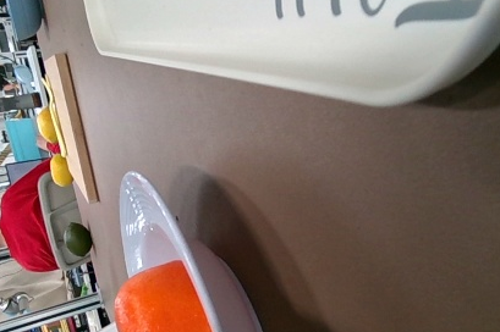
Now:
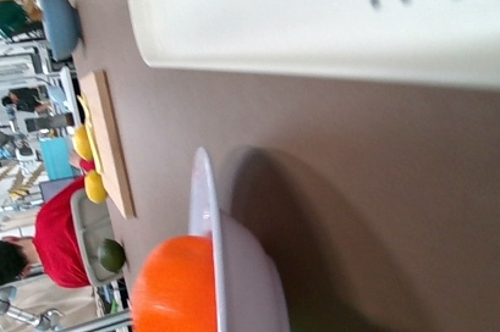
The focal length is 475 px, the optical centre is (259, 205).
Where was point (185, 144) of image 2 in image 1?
[138, 133]
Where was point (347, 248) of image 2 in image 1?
[269, 236]
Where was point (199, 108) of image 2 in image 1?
[149, 97]
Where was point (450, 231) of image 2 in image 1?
[343, 223]
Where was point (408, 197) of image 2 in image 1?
[312, 191]
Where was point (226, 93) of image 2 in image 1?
[170, 85]
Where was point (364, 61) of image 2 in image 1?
[268, 68]
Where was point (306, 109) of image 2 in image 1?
[233, 106]
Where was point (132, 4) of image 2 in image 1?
out of view
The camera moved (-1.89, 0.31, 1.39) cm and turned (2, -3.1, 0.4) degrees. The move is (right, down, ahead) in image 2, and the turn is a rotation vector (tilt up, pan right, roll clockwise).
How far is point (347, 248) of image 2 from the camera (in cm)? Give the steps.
In image 1: (269, 236)
Lens distortion: small
Corrected for the turn = (269, 236) rotated by (-2, 3.1, -0.4) degrees = (295, 253)
Shift in x = 295 − 347 = -52 px
Pixels from centre = 295 − 259 = 36 px
Depth = (focal length × move right − pixels from centre × move ahead) / shift = (475 × (-1.89) − 36 × 1.39) / (-52) = (-897.75 − 50.04) / (-52) = -947.79 / (-52) = 18.2 cm
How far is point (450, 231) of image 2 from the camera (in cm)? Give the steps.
In image 1: (343, 223)
Lens distortion: small
Corrected for the turn = (343, 223) rotated by (-2, 3.1, -0.4) degrees = (370, 239)
Shift in x = 370 − 450 = -80 px
Pixels from centre = 370 − 259 = 111 px
Depth = (focal length × move right − pixels from centre × move ahead) / shift = (475 × (-1.89) − 111 × 1.39) / (-80) = (-897.75 − 154.29) / (-80) = -1052.04 / (-80) = 13.2 cm
